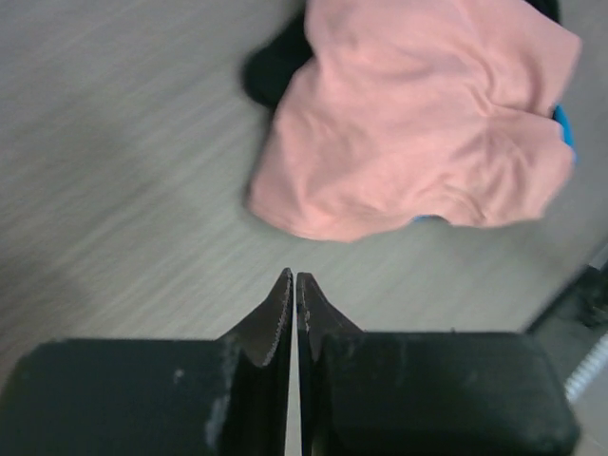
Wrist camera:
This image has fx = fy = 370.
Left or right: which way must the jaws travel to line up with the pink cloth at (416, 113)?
right
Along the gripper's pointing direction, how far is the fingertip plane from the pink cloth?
0.162 meters
